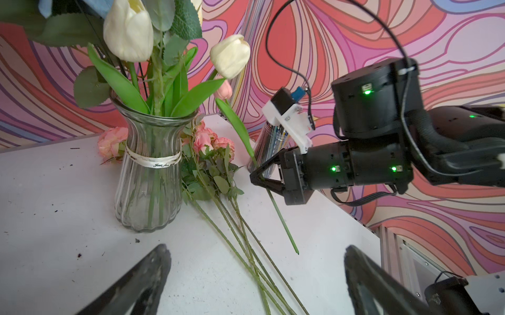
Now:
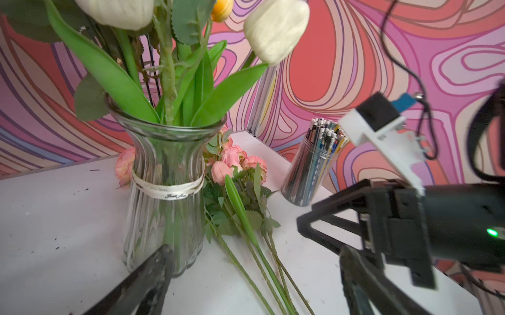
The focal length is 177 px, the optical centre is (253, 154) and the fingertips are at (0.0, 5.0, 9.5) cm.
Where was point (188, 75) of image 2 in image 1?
[169, 81]
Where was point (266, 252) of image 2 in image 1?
[232, 211]
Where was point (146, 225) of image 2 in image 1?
[137, 188]
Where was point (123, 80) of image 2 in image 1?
[128, 87]
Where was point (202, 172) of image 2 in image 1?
[180, 149]
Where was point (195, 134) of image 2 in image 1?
[176, 122]
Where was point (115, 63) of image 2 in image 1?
[124, 77]
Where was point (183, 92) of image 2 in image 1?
[166, 92]
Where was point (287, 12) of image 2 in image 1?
[236, 51]
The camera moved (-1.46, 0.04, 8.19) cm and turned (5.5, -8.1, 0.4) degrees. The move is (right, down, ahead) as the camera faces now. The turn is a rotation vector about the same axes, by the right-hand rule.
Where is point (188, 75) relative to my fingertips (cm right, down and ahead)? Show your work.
In image 1: (169, 81)
Lens distortion: small
Without the rotation = (169, 81) rotated by (-5.5, 8.1, -0.4) degrees = (200, 104)
Disparity in y = 104 - 75 = 29 px
Pixels from centre = 104 - 154 = -50 px
Depth = (focal length * move down - pixels from centre * move ahead) / disparity = (177 * 0.04 - (-50) * 8.19) / 29 = (7.08 - (-409.5)) / 29 = 416.58 / 29 = 14.4 cm
Right of the camera ~ -5.4 cm
Down from the camera ~ -6.1 cm
Offset = (right, down, depth) - fingertips = (-5.4, -6.1, 14.4) - (0.0, 5.0, 9.5) = (-5.4, -11.1, 4.9) cm
If I closed now, would that point be between the fingertips? no
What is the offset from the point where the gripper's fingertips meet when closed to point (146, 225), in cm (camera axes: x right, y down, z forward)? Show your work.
In image 1: (137, 188)
Lens distortion: small
Without the rotation = (137, 188) rotated by (-5.5, 8.1, -0.4) degrees = (168, 203)
Disparity in x = 168 - 146 = 22 px
Pixels from centre = 168 - 253 = -85 px
Depth = (focal length * move right - pixels from centre * move ahead) / disparity = (177 * (-1.46) - (-85) * 8.19) / 22 = (-258.42 - (-696.15)) / 22 = 437.73 / 22 = 19.9 cm
Right of the camera ~ -12.1 cm
Down from the camera ~ 7.5 cm
Offset = (right, down, depth) - fingertips = (-12.1, 7.5, 19.9) - (0.0, 5.0, 9.5) = (-12.1, 2.5, 10.4) cm
If I closed now, would that point be between the fingertips? no
